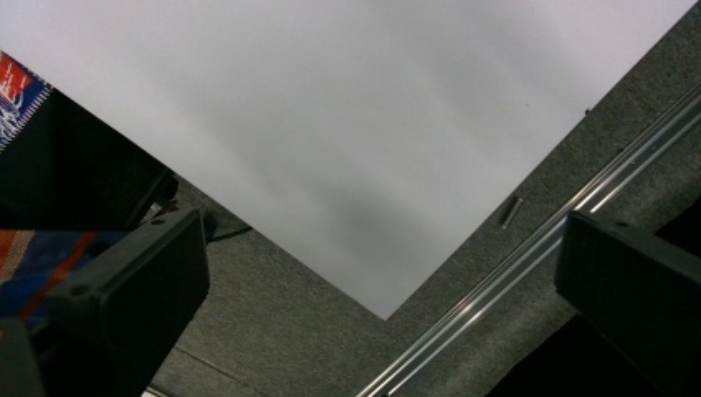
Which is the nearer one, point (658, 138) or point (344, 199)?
point (344, 199)

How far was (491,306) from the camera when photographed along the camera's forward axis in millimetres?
1034

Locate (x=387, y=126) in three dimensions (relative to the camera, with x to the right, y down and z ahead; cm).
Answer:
(1.5, -2.8, 14.1)

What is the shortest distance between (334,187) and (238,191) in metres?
0.038

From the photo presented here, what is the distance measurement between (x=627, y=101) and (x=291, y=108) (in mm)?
1064

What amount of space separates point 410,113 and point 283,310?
93.7 cm

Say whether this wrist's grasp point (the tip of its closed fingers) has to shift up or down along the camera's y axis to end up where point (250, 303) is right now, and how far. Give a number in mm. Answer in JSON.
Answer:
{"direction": "down", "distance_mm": 280}

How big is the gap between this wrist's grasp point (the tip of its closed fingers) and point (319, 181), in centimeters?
4.1

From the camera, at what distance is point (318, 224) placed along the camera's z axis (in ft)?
0.493

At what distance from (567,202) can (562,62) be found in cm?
97.5

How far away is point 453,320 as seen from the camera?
41.31 inches

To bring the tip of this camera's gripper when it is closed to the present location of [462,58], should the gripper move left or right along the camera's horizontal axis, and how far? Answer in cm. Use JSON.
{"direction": "right", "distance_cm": 3.4}

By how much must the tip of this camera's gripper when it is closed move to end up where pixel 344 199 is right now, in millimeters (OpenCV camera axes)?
(-11, -6, 36)

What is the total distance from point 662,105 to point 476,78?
1082 millimetres

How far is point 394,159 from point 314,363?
1048 mm

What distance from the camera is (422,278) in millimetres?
164

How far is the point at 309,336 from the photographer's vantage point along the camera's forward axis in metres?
1.025

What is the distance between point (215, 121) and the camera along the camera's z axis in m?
0.135

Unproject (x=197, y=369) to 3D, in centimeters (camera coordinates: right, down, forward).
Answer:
(-44.1, 49.8, 103.5)

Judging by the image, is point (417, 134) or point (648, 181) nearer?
point (417, 134)

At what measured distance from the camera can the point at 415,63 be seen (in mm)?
136

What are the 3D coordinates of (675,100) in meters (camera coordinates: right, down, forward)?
(0.824, -0.248, 0.904)

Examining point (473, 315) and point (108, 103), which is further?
point (473, 315)

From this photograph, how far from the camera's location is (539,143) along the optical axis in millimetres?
149

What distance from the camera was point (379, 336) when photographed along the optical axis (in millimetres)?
1047
